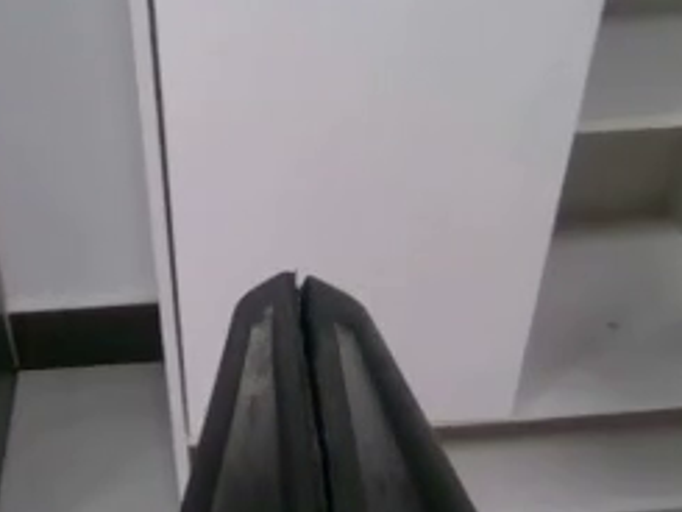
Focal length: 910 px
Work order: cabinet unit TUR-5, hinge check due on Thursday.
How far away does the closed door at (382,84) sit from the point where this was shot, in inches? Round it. About 22 inches from the camera.
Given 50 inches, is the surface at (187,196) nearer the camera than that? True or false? True.
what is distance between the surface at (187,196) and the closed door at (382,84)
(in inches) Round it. I get 5 inches.
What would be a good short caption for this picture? Dark gripper facing a pale cabinet
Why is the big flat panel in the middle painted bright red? The big flat panel isn't red; it's a plain whitish colour.
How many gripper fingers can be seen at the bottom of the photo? Two fingers
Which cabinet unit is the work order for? The work order is for cabinet unit TUR-5.
